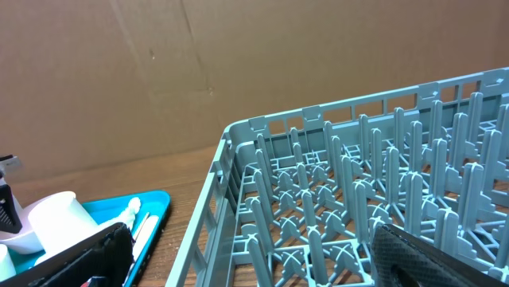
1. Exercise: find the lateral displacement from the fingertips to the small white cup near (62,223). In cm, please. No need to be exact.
26 centimetres to the left
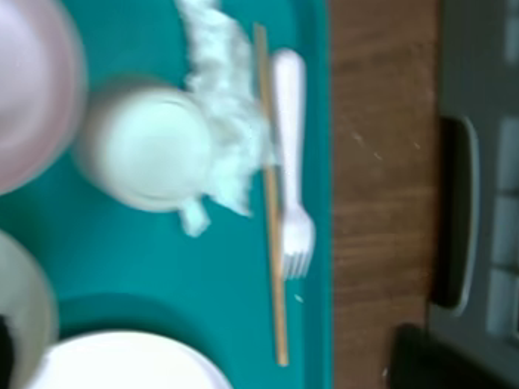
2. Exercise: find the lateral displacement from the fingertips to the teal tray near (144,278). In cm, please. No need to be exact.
4 centimetres to the left
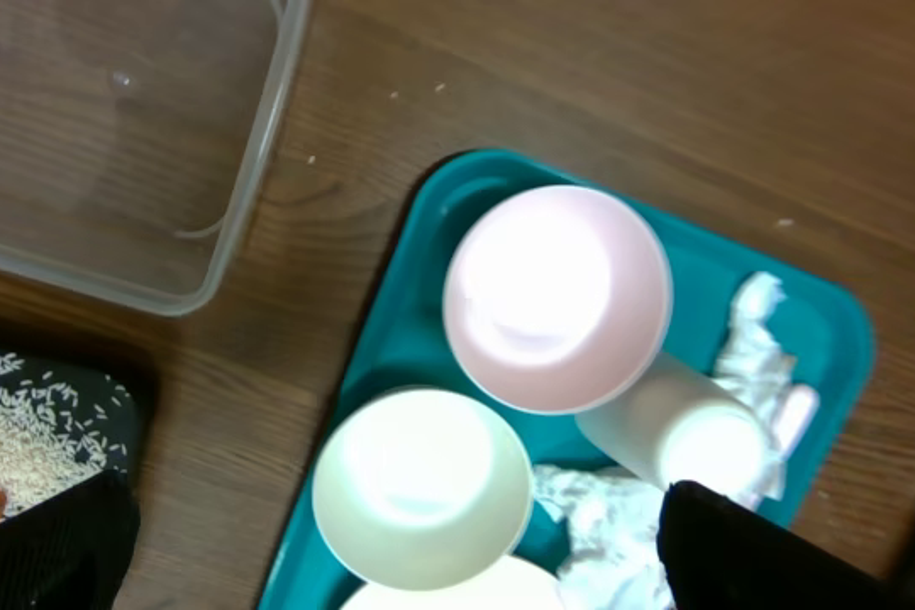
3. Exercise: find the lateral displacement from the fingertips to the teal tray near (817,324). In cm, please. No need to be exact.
26 centimetres to the right
